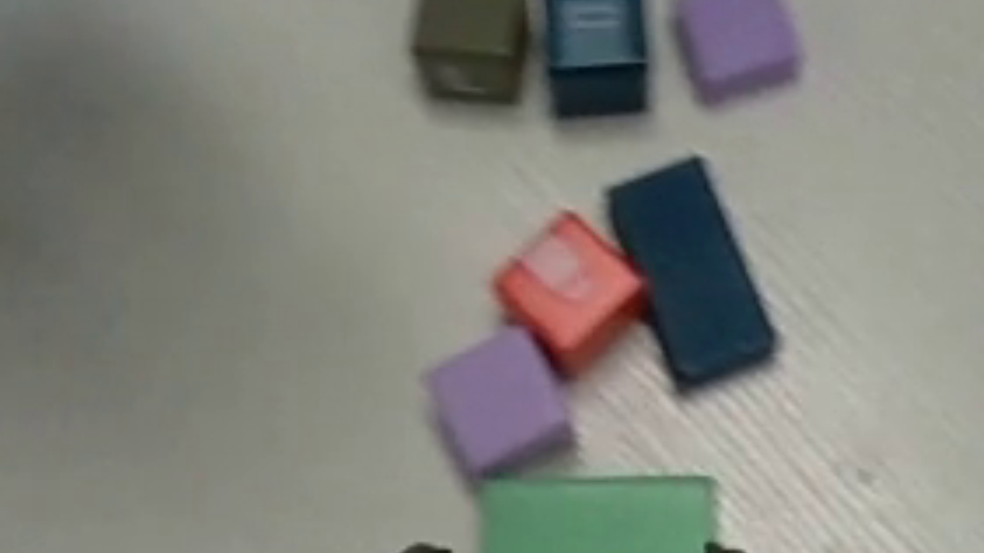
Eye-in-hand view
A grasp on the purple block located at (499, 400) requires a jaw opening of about 3.2 centimeters.
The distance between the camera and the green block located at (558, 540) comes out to 34.5 centimeters.
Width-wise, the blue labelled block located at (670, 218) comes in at 2.7 centimeters.
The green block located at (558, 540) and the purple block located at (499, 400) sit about 3.9 centimeters from each other.
